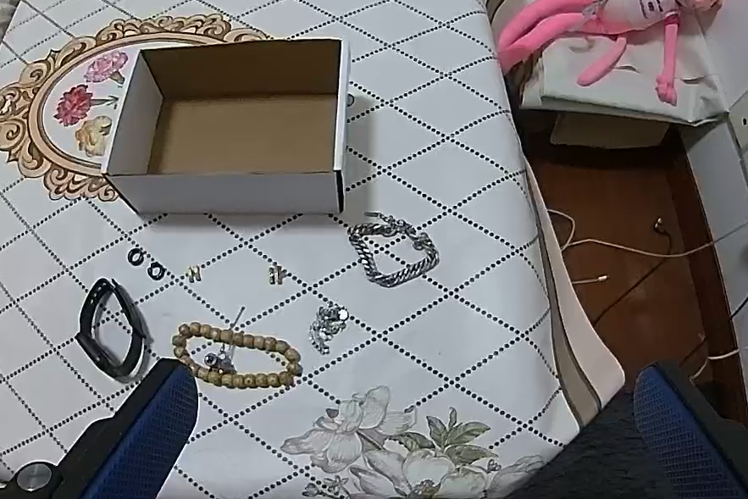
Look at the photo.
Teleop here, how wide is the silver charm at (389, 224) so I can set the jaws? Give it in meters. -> I'd put it at 0.052 m.
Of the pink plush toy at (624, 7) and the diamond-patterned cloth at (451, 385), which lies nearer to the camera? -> The diamond-patterned cloth.
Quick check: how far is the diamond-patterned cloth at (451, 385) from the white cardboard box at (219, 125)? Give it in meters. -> ~0.288 m
